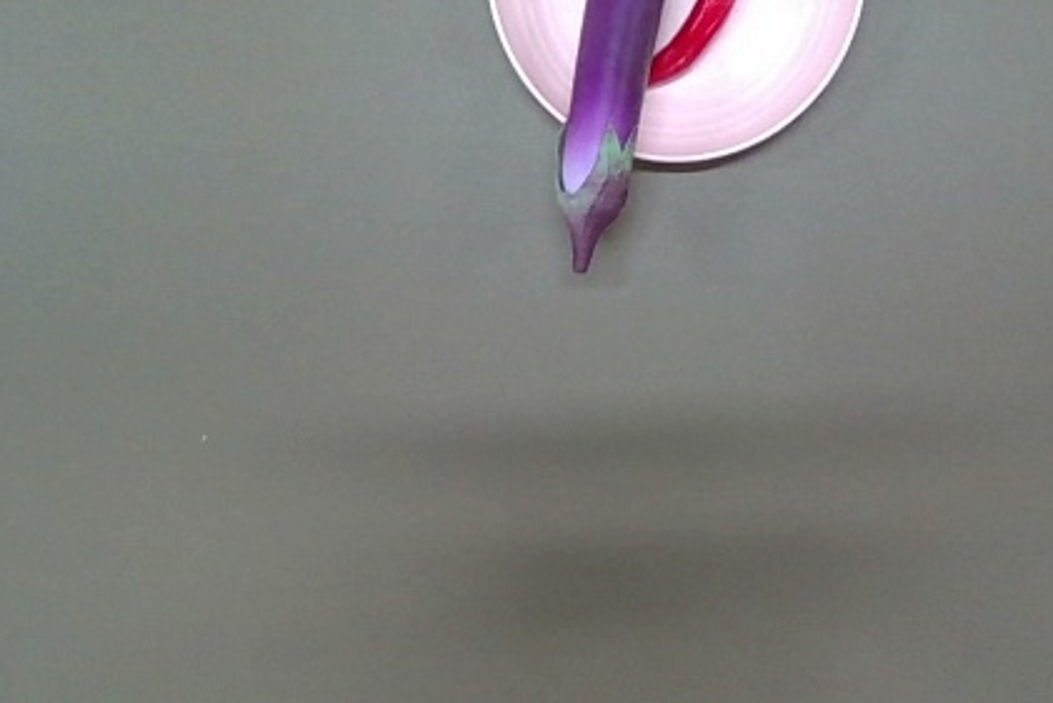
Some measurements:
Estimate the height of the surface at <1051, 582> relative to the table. Its height is 0.0 cm.
